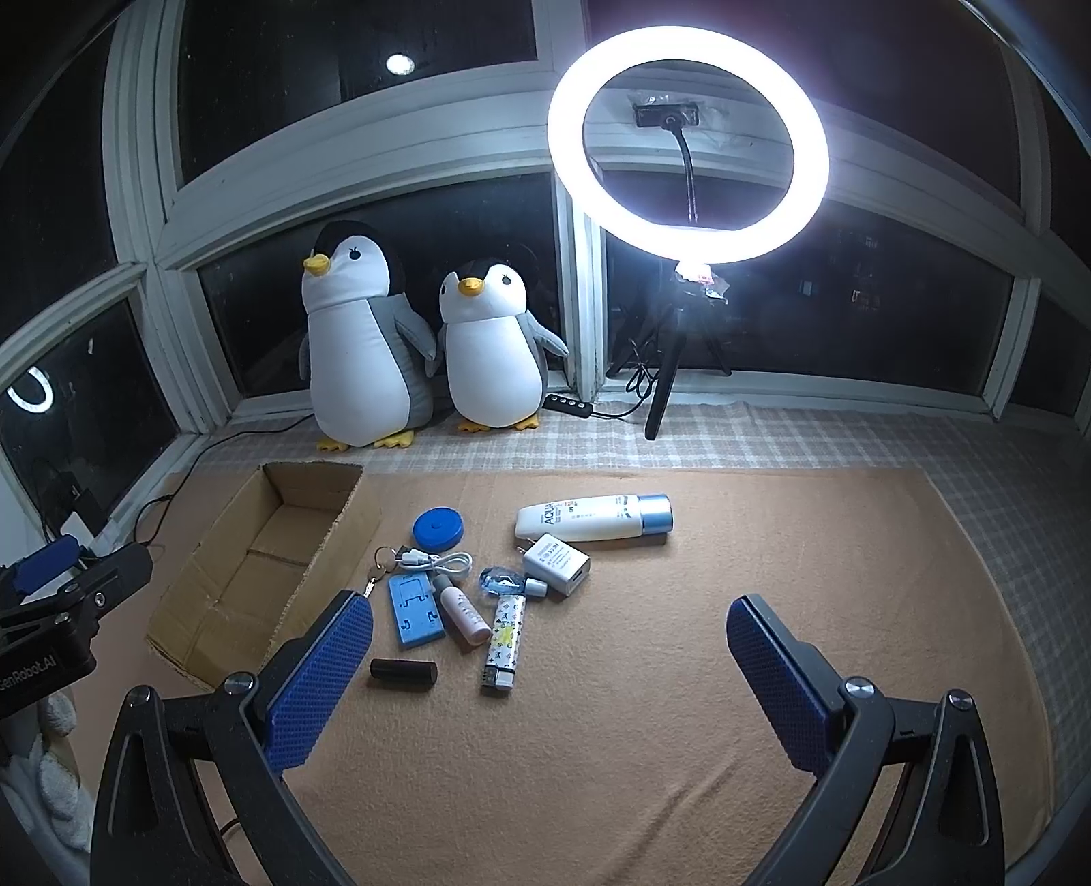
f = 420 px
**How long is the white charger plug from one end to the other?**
0.053 m

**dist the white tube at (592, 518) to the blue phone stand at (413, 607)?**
0.176 m

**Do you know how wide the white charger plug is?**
0.037 m

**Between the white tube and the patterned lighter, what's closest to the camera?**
The patterned lighter

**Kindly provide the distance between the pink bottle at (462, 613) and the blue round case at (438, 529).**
0.106 m

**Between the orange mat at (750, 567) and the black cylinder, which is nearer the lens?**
The black cylinder

